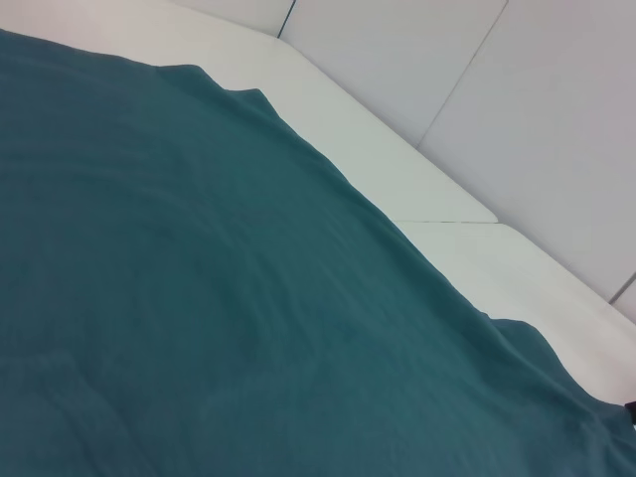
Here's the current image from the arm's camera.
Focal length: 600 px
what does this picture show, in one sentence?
A dark teal piece of fabric lying over a white surface, with pale grey panels behind it.

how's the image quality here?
Evenly lit, slightly soft

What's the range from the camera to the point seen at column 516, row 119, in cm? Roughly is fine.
Approximately 87 centimetres.

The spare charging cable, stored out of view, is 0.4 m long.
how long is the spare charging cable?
The spare charging cable is 0.4 m long.

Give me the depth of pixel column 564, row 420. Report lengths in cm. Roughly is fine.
Approximately 46 centimetres.

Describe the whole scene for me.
A dark teal cloth is spread across most of the view, with a few soft folds and a slightly wavy edge. Beyond it is a plain white surface, then light grey panels or tiles with thin seams at the upper right. A small dark bit of something pokes in at the right edge.

